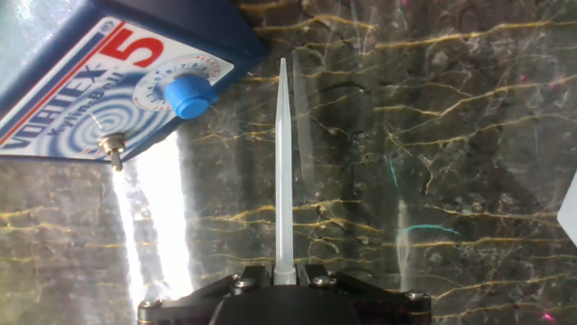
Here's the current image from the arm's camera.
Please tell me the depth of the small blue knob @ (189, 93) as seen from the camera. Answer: Roughly 0.212 metres.
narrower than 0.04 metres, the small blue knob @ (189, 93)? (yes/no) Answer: yes
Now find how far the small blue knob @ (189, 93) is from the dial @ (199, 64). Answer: About 0.017 metres, straight-line.
